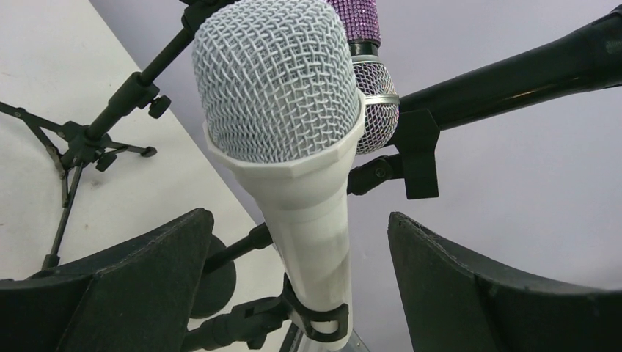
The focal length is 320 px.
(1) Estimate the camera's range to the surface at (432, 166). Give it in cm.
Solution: 25.2
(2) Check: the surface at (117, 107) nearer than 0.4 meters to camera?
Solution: Yes.
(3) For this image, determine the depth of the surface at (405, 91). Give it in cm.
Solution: 46.2
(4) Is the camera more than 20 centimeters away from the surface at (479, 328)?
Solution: No.
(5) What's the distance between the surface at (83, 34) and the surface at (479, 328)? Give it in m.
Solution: 0.555
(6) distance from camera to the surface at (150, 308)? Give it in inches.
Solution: 3.7
